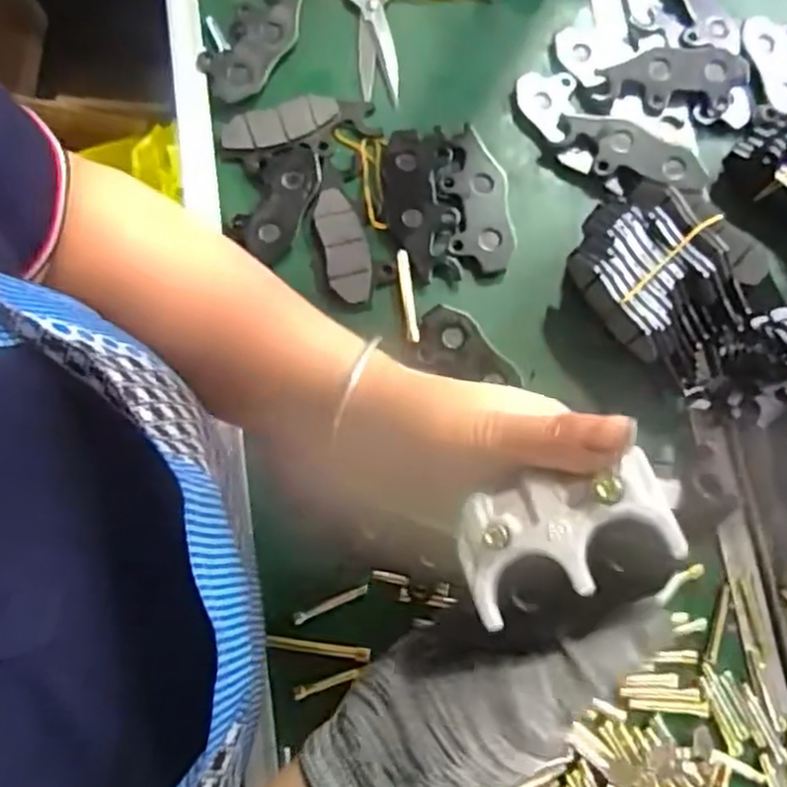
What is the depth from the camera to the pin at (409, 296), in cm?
41.5
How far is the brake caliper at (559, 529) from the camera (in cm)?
24.4
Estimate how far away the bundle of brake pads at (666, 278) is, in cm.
40.1
